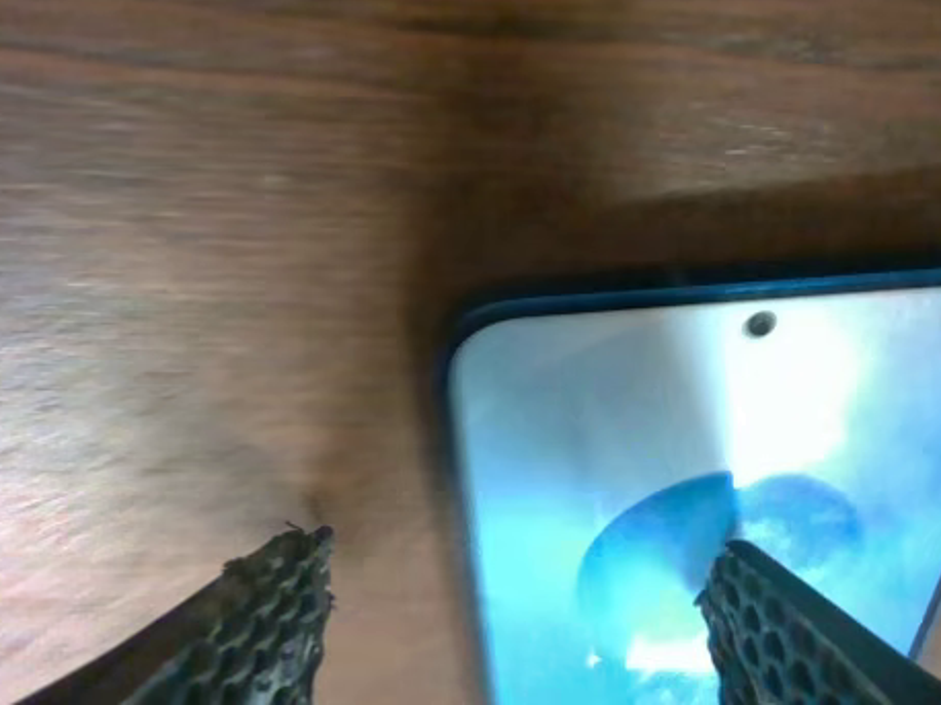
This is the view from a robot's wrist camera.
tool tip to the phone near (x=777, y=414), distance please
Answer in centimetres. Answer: 4.2
